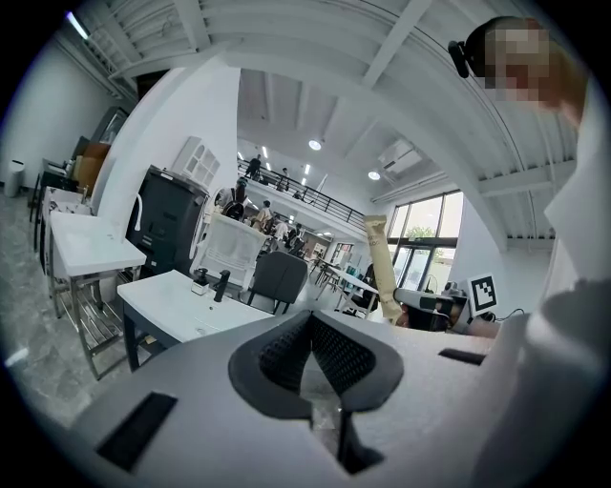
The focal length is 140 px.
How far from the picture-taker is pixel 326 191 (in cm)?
647.6

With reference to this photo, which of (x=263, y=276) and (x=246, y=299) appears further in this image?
(x=246, y=299)

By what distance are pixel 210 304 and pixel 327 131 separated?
6.418 metres

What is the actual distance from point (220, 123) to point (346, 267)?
6.473m

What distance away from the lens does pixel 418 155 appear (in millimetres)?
3653

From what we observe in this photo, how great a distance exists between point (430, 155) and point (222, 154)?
5894 millimetres

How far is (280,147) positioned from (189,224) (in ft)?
19.322

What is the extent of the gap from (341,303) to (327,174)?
5645 millimetres

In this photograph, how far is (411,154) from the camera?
3.768 meters

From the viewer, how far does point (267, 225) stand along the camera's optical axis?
385.0cm

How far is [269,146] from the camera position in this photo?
5.437 metres

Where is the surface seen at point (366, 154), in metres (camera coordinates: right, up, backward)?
(2.385, 3.541, -5.069)

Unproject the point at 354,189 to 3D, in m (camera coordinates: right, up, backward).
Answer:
(2.320, 2.593, -6.603)

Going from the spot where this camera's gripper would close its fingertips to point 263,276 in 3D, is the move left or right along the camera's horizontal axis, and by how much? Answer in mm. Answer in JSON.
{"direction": "left", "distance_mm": 349}

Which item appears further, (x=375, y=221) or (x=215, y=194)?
(x=215, y=194)

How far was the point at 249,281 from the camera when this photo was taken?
1134 mm

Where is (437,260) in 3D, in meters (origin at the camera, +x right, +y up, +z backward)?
(3.839, -0.543, -3.370)

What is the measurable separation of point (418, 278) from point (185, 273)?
545.0cm

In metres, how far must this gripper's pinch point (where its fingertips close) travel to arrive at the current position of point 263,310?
1.710

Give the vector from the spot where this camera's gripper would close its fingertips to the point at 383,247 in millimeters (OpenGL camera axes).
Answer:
(132, 44, -137)

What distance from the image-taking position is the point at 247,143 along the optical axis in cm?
551.3

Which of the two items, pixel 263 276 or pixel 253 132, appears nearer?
pixel 263 276

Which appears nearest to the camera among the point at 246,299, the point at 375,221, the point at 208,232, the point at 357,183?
the point at 375,221

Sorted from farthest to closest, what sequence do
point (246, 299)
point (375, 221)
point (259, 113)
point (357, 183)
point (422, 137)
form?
point (357, 183), point (259, 113), point (422, 137), point (246, 299), point (375, 221)

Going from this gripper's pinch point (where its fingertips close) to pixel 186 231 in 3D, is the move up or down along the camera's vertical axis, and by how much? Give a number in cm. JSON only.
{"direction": "up", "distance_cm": 15.7}

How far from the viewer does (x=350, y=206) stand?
6.687 metres

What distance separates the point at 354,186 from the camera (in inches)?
258.68
